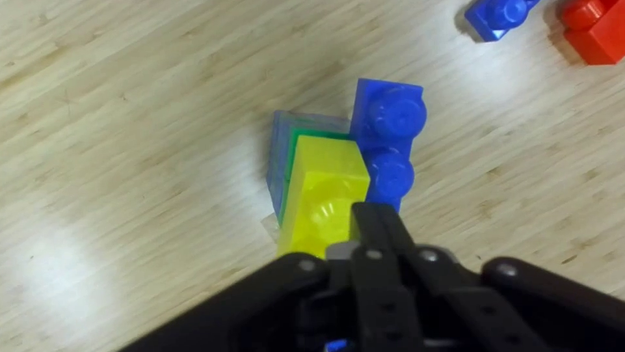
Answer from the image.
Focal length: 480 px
Work out how much farther the point at <557, 116> lies from the camera than the point at <124, 92> does. Answer in a sentence.
Compared with the point at <124, 92>, the point at <557, 116> is farther from the lens by 58 mm.
Looking at this photo, what's the depth of the point at <229, 209>? Answer in a sentence.
The camera's distance to the point at <229, 209> comes out to 409 mm.
distance camera the point at <221, 86>
Answer in a sentence.
Measured from the camera, the point at <221, 86> is 385 mm away.
Depth estimate for the point at <172, 279>, please. Answer in a sentence.
In this image, the depth of the point at <172, 279> is roughly 416 mm.
How far is the point at <23, 140> from where the picture was taken? Answer in a sentence.
The scene depth at the point at <23, 140> is 373 mm.
Compute the depth of the point at <285, 107> in camera coordinates. Answer in a sentence.
The point at <285, 107> appears at a camera distance of 396 mm.
Measure how far the point at <221, 86> and the point at <285, 107> are from each other. Answer in a sentence.
The real-world distance between the point at <221, 86> and the point at <285, 107> is approximately 55 mm.
